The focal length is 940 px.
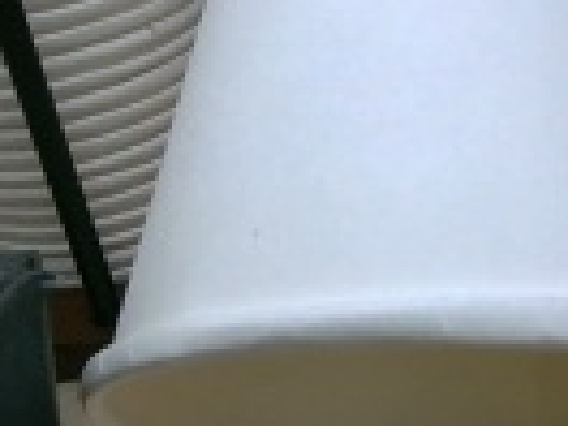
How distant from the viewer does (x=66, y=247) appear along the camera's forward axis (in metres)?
0.226

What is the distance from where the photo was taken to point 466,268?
70 mm

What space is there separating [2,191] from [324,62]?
15.5 cm

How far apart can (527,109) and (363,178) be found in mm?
15

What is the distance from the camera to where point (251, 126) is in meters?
0.076

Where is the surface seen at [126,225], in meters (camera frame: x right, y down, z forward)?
(-0.036, 0.003, 0.227)

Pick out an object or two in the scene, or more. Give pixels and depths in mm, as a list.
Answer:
- cup (462, 92): 79 mm

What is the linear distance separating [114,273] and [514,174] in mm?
168

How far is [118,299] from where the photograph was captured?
23.7cm

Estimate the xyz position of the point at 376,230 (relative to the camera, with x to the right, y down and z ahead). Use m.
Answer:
(0.007, 0.001, 0.074)

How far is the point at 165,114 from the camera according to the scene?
8.74 inches

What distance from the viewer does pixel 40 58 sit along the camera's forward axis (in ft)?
0.669

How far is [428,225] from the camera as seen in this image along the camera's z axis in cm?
7.3

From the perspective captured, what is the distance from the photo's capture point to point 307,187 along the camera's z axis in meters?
0.078
